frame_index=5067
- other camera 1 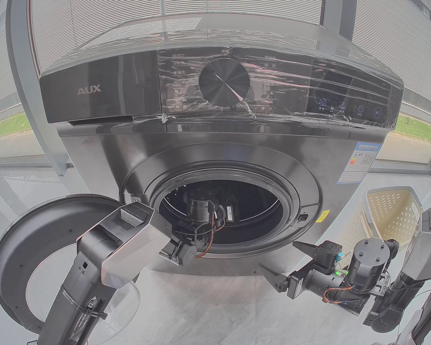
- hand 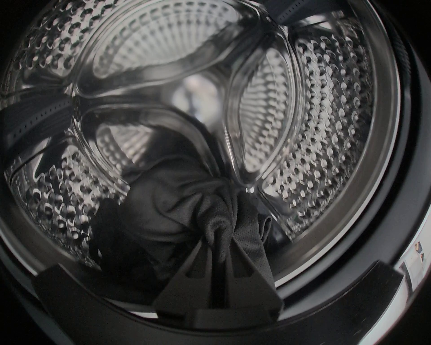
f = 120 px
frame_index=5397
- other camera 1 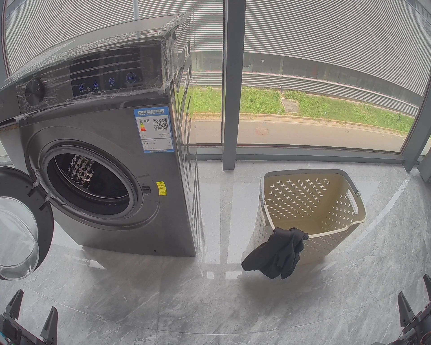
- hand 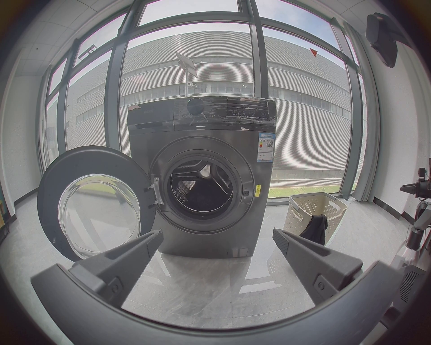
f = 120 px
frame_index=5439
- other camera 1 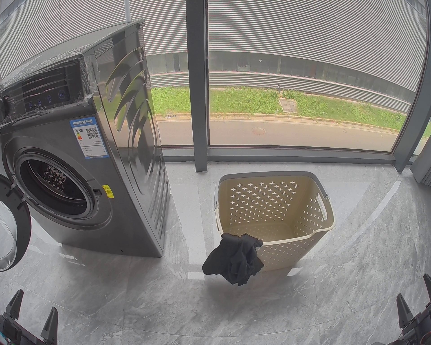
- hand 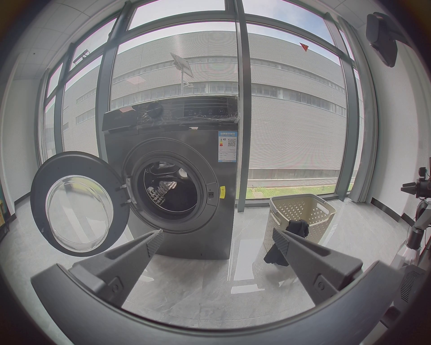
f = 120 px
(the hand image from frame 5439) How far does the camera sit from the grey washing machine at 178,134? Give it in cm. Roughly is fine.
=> 39 cm
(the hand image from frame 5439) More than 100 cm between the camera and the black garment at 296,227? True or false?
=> false
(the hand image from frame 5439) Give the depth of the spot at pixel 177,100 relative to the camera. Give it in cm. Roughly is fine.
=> 36 cm
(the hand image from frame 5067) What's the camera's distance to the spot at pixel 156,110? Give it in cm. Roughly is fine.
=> 17 cm
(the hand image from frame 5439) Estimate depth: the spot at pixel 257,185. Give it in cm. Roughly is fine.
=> 114 cm
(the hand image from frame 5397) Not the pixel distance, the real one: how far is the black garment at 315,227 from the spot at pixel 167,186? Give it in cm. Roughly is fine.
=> 73 cm
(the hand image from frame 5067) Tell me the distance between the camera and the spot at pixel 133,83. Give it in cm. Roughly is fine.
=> 14 cm
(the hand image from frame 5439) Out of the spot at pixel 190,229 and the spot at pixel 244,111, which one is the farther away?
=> the spot at pixel 244,111
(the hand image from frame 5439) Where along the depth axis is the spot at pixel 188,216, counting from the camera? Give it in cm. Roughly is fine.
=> 50 cm
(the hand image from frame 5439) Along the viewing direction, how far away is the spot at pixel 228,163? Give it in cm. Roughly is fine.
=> 42 cm
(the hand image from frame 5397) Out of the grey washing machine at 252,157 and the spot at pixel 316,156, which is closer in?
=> the grey washing machine at 252,157
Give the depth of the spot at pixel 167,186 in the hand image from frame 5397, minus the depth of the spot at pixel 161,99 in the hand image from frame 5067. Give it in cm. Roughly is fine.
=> 32 cm
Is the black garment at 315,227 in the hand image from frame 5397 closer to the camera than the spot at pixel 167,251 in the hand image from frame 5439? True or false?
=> true
